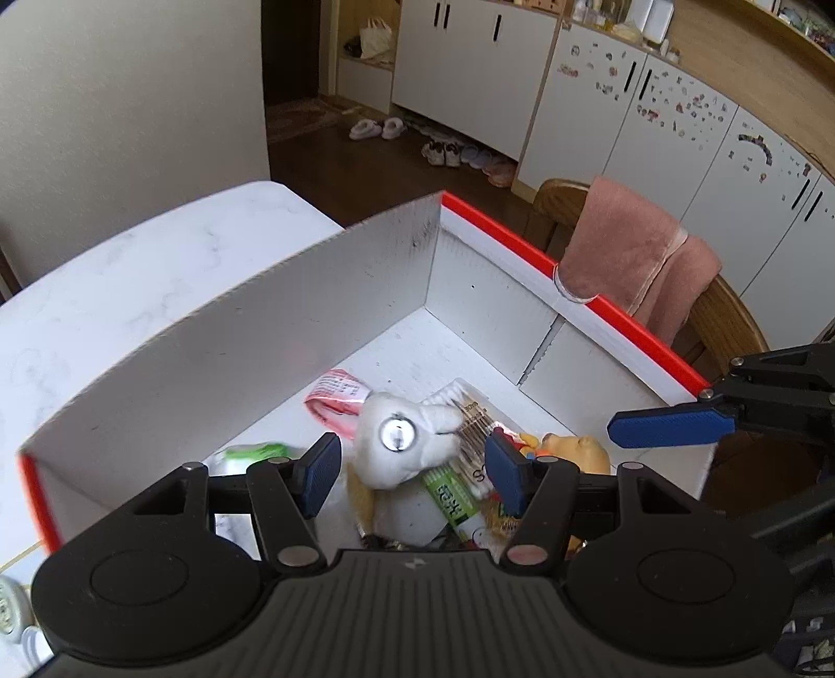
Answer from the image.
the white plush toy width across (m) = 0.053
the pink cloth at (630, 253)-the white plush toy closer to camera = white plush toy
